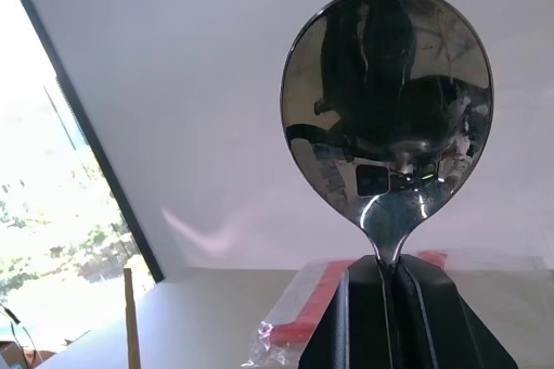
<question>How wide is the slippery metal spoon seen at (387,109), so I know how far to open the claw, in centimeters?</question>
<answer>5.0</answer>
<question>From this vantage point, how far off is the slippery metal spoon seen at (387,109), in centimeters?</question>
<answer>9.7</answer>
